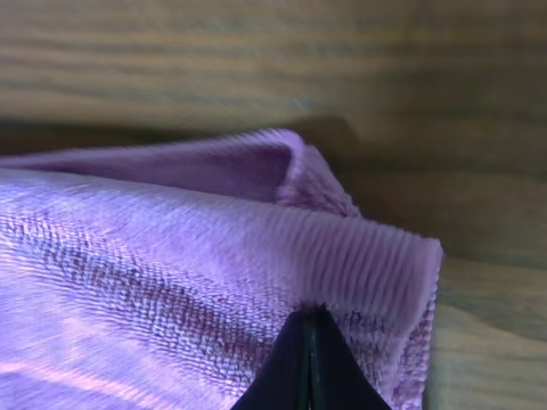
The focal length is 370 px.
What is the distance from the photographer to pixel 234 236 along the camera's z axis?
10.5cm

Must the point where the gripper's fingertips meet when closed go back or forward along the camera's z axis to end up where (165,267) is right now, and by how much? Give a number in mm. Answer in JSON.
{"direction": "forward", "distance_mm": 24}

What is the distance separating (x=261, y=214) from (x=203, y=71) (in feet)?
0.156

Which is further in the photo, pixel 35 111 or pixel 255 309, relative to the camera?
pixel 35 111

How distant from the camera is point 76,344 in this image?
0.471 ft

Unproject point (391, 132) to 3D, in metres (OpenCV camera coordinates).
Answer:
(0.033, -0.020, 0.101)

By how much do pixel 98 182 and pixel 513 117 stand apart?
124 millimetres

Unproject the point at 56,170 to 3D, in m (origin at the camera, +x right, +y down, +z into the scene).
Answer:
(-0.073, -0.012, 0.130)

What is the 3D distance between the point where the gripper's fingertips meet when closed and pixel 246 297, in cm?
2.2

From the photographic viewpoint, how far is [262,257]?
0.333 feet

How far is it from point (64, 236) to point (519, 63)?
0.145 meters

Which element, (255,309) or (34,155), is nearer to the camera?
(255,309)

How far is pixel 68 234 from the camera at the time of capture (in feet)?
0.413

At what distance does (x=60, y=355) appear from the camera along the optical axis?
14.9cm

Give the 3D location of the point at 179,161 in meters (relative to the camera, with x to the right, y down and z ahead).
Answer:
(-0.029, -0.014, 0.120)

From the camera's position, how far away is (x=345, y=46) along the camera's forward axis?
0.329ft

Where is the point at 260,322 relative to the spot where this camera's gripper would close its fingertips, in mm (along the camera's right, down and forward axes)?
(-12, 0, 15)

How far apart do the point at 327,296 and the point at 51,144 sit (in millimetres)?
107

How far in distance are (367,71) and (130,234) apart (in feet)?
0.282

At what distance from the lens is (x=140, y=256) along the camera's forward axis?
12.1cm

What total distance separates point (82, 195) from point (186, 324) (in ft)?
0.171

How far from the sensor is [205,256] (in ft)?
0.364

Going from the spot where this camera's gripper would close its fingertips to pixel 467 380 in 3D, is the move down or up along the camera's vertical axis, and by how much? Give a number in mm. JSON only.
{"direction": "down", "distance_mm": 20}

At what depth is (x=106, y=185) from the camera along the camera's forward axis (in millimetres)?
121
